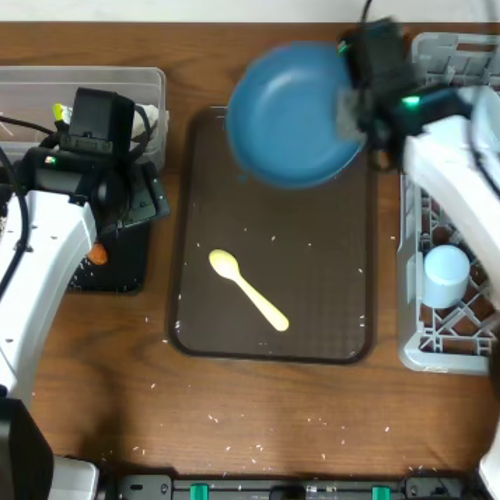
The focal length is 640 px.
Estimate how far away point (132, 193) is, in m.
0.726
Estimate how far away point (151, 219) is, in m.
0.733
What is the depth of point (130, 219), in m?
0.726
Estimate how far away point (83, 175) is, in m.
0.538
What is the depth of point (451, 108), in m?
0.571
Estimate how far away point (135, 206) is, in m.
0.726
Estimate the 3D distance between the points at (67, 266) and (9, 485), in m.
0.174
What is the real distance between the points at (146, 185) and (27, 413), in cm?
35.2
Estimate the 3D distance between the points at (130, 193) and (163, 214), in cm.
4.6
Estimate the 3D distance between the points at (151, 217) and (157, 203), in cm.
2.7
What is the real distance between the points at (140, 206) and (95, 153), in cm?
13.4
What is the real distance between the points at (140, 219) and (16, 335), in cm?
29.6
